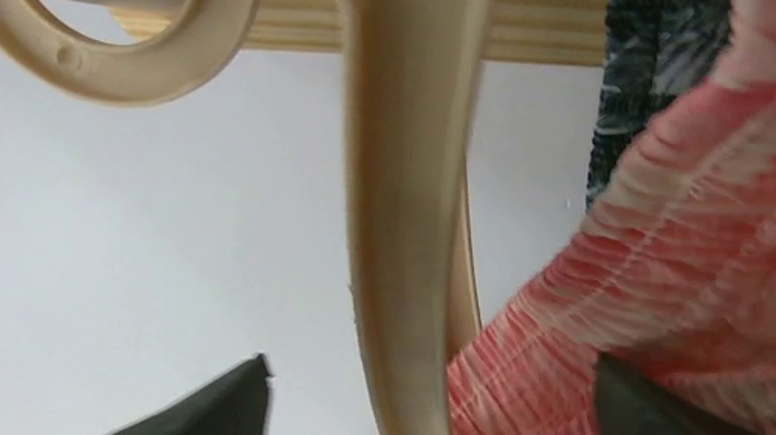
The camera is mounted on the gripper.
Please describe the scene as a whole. Beige curved plastic pieces, which resemble parts of hangers, appear in front of a pale, plain surface, with a wood-toned bar running across the top. Crinkled red and white fabric fills the right side, and a dark patterned fabric is visible behind it. Two blurred dark gripper fingers intrude at the bottom edge.
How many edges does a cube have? Twelve
The rail at pixel [552, 31]: how far in front of the fingers, along the direction the hand points, in cm? Answer in a sentence. In the gripper's forward direction, the gap from the tips to the rail at pixel [552, 31] measures 12.2cm.
Sideways, where's the point at pixel [753, 225] compared to the fingertips, in cm? Answer in a sentence. Compared with the fingertips, the point at pixel [753, 225] sits off to the side by 6.2cm right.
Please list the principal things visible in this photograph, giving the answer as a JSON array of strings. ["beige curved plastic pieces", "wood-toned horizontal bar", "red and white crinkled fabric", "dark patterned fabric", "pale plain background surface", "blurred dark gripper fingers"]
left or right of the gripper, the dark patterned garment at pixel [652, 54]? Answer in a sentence. Measured against the claw, the dark patterned garment at pixel [652, 54] lies right.
How far must the arm move sideways so the gripper is aligned with the rail at pixel [552, 31], in cm? Answer in a sentence. To line the gripper up with the rail at pixel [552, 31], it needs to move 4.2cm right.
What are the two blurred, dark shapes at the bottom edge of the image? The fingers of the gripper
